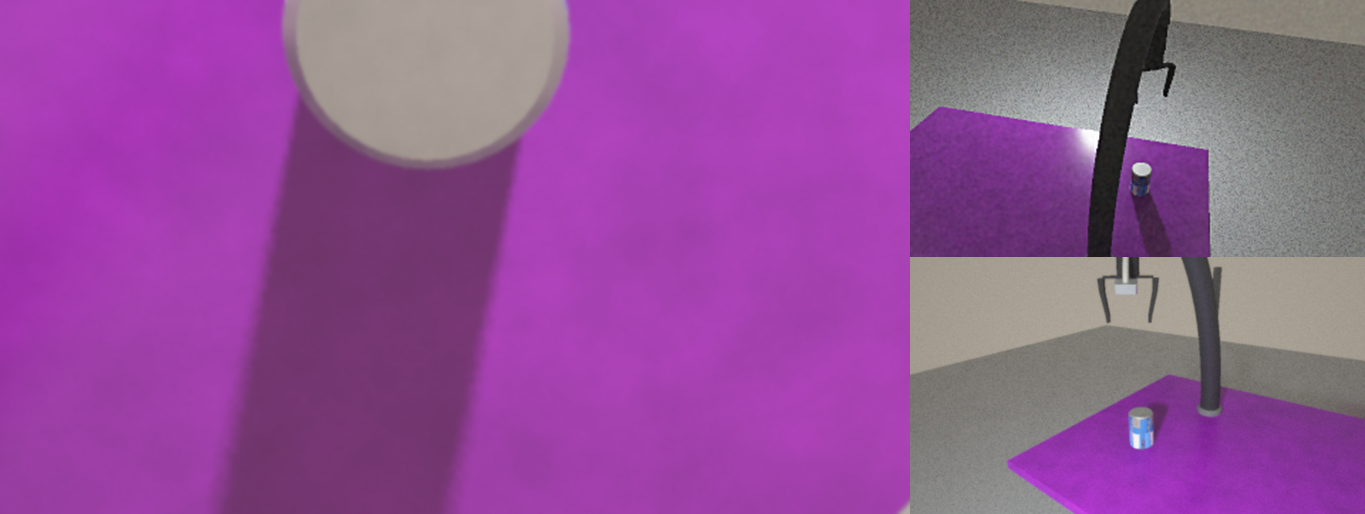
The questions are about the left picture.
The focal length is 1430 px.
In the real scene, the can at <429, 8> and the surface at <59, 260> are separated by 21.3 centimeters, point to point.
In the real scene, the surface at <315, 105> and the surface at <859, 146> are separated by 21.0 centimeters, point to point.
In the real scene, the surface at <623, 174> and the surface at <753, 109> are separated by 5.0 centimeters, point to point.
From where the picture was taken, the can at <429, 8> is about 36.0 centimeters away.
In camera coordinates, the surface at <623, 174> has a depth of 49.4 centimeters.
